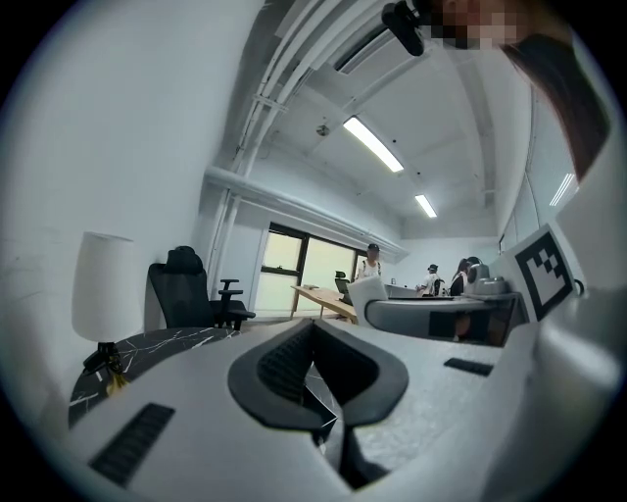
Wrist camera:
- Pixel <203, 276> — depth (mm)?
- 1170 mm
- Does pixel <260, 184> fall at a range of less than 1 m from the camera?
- No
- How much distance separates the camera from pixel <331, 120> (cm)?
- 194.2 cm
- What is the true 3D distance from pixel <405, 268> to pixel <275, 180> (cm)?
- 480.3 cm
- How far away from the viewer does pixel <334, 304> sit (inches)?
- 63.5 in
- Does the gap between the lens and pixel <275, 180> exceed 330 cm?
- No
